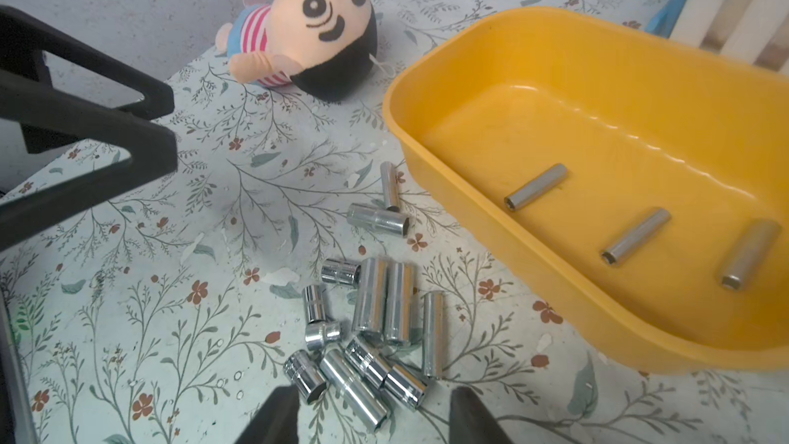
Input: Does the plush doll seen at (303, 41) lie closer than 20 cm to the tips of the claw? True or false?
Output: false
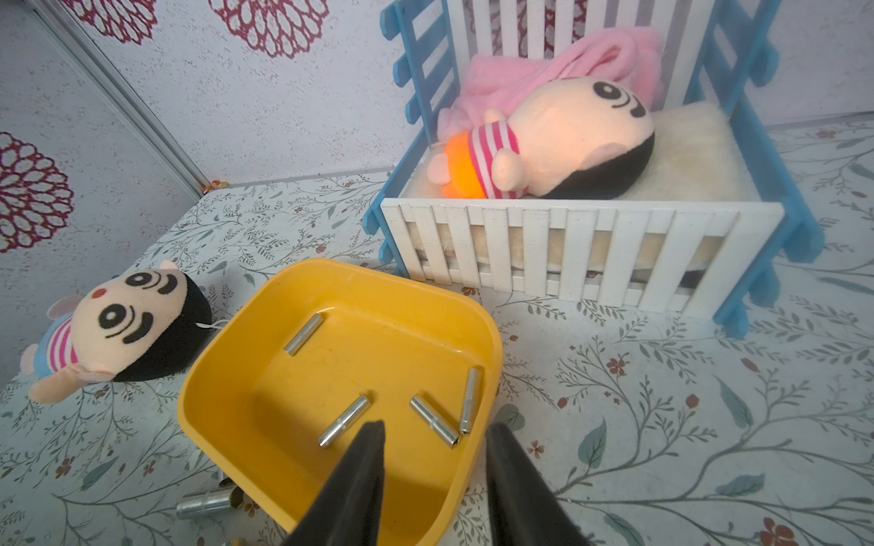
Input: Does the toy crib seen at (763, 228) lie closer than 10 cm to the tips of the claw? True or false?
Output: false
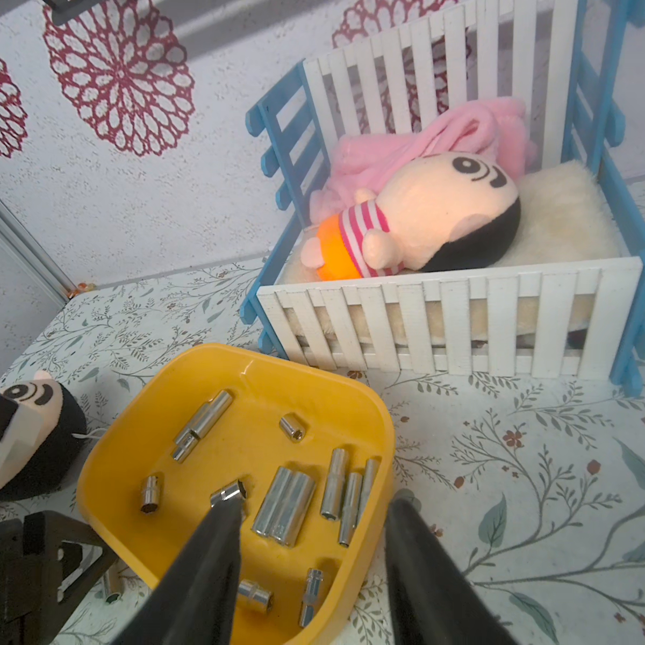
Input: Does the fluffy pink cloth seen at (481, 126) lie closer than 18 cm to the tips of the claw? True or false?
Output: false
